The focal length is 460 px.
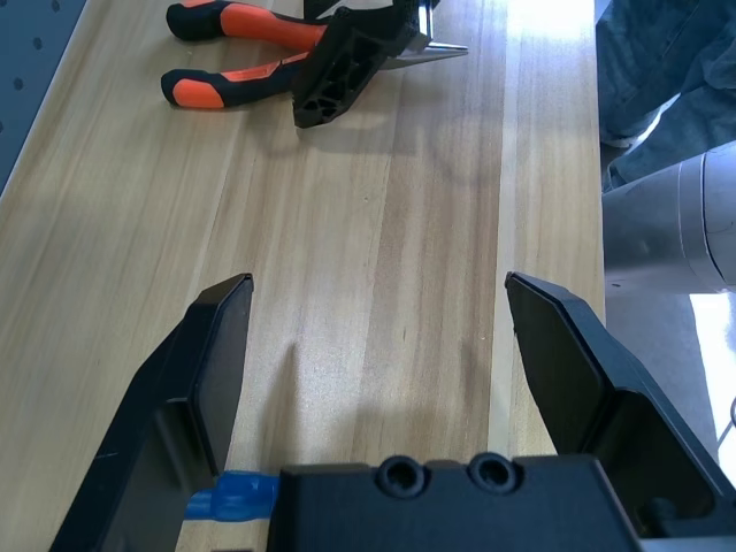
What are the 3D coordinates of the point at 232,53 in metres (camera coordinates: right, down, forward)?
(-0.075, -0.127, 0.253)

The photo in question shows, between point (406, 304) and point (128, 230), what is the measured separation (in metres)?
0.14

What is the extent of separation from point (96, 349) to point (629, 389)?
0.700 feet

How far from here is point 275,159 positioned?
237 millimetres

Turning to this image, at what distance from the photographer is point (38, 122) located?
0.762ft

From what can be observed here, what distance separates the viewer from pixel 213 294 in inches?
4.37

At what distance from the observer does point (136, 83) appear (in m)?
0.24

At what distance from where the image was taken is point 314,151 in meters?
0.24

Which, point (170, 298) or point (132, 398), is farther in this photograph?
point (170, 298)

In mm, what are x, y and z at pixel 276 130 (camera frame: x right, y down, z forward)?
(-48, -79, 242)

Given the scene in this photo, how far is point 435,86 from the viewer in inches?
9.96

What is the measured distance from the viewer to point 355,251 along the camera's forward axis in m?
0.22

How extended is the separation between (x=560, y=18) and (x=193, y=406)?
0.981 feet

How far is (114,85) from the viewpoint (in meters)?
0.24

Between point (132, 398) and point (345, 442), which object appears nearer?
point (132, 398)

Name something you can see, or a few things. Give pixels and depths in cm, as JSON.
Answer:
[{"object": "blue screwdriver handle", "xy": [236, 497], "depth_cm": 17.3}]
